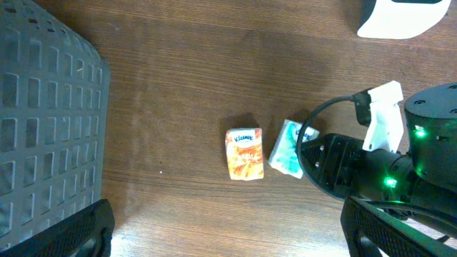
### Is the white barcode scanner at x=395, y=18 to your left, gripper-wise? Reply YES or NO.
NO

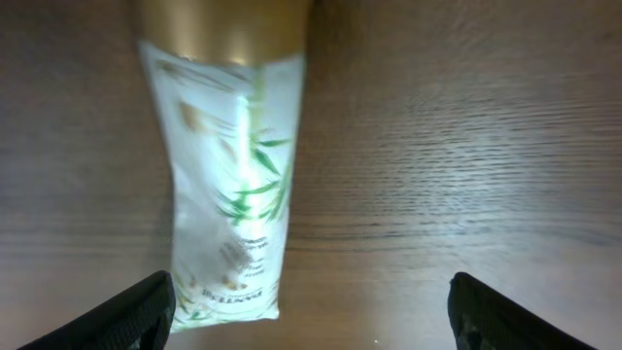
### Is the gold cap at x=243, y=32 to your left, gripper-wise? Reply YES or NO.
YES

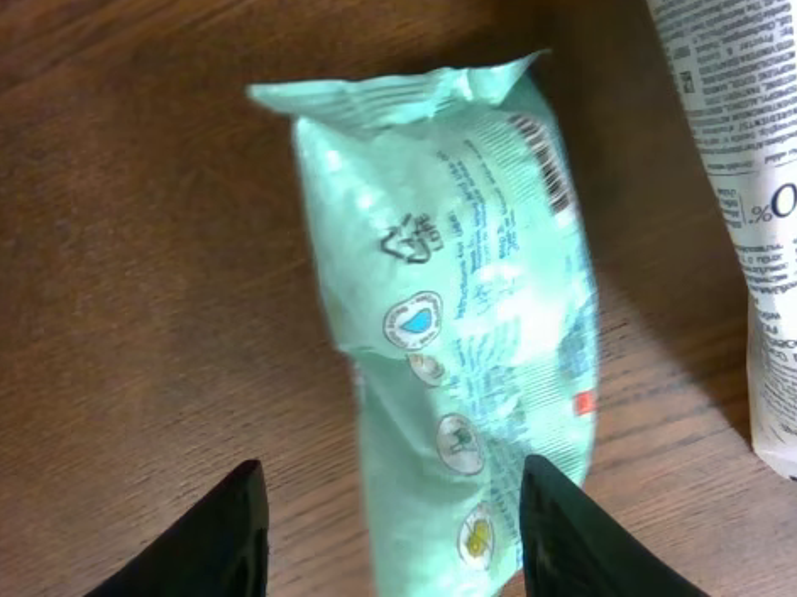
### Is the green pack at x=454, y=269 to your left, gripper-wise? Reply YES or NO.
NO

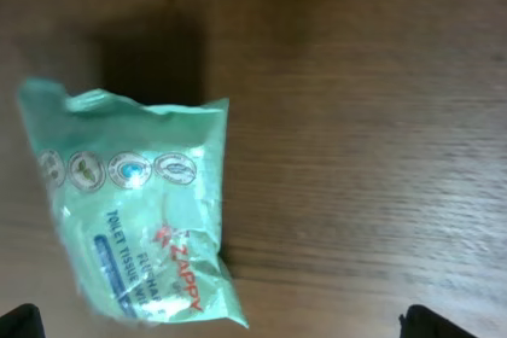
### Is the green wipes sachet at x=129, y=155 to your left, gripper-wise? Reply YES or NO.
YES

